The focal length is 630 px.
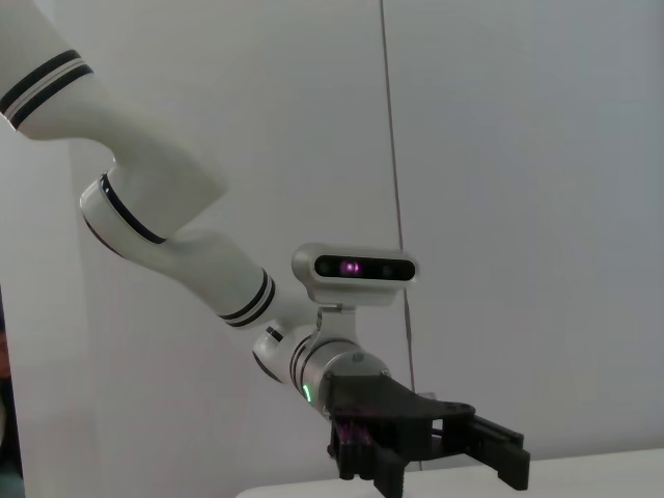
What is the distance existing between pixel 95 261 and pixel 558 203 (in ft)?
1.786

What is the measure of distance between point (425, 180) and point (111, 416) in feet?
1.520

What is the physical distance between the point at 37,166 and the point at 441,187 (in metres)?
0.841

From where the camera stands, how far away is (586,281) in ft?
2.464

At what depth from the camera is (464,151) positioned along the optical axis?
732 mm

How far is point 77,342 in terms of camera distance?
4.031ft

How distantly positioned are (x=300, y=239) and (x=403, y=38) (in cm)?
25.7

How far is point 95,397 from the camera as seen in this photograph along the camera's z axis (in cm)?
74.2

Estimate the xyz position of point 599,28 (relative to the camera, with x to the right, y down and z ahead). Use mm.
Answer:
(297, -254, 724)

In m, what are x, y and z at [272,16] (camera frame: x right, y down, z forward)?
(-0.075, -0.265, 0.714)

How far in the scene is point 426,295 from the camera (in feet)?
2.446

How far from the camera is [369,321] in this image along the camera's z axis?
0.746 m

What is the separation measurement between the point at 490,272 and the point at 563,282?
0.291 ft

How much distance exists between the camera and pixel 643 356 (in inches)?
29.99

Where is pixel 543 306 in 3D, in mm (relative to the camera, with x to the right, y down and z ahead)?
(243, 67, 753)

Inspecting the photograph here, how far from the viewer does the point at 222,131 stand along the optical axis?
2.374 ft

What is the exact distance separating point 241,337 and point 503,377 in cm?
31.8

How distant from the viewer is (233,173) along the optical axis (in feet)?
2.386
